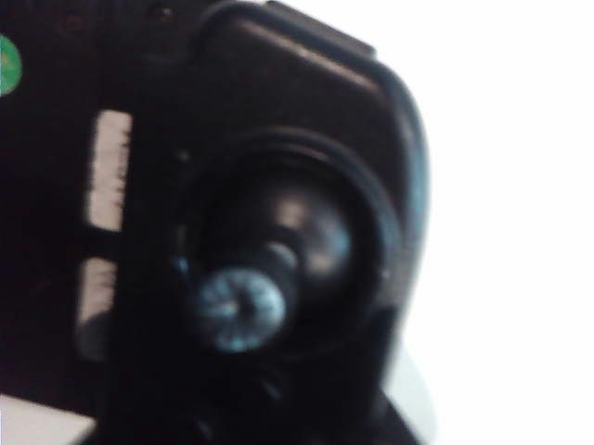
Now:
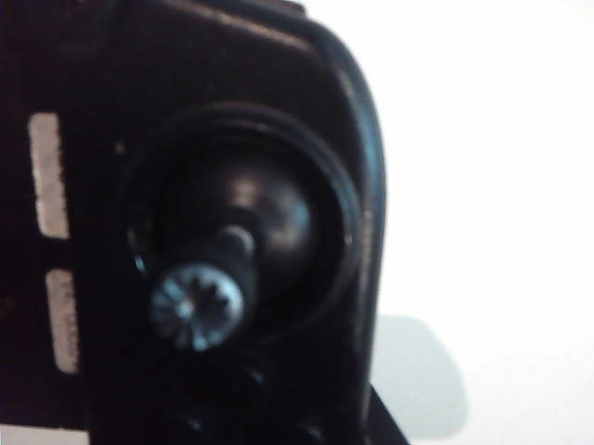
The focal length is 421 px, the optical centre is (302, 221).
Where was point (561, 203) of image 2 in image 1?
out of view
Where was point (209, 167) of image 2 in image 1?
moved
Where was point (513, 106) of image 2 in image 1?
out of view
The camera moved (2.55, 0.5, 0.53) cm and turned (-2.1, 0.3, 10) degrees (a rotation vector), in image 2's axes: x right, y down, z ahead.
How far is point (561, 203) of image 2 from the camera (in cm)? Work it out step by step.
In image 1: out of view, so can't triangulate
Estimated depth ≈ 9.8 cm
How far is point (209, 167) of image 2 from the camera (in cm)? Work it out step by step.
In image 1: it moved, so can't triangulate
Estimated depth ≈ 6.6 cm
